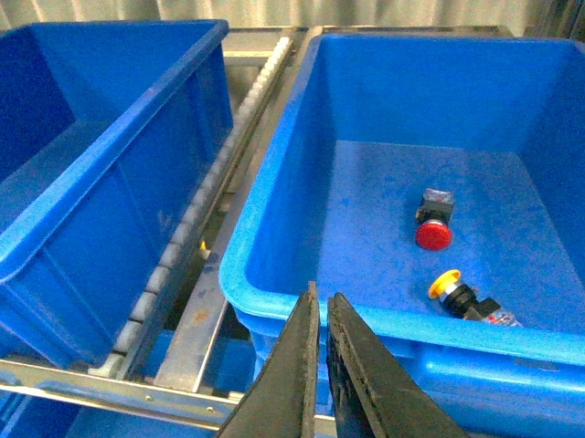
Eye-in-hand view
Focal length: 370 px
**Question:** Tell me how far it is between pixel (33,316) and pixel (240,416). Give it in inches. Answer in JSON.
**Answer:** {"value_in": 10.6}

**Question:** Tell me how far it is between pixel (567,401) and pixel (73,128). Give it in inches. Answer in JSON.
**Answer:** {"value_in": 31.3}

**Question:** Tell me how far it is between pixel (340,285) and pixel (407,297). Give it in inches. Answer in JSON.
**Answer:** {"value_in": 2.8}

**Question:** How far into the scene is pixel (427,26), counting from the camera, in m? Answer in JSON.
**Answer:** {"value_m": 0.980}

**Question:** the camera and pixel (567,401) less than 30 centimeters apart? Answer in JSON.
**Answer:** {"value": true}

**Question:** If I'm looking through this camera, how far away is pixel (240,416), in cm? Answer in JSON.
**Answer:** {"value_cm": 5.9}

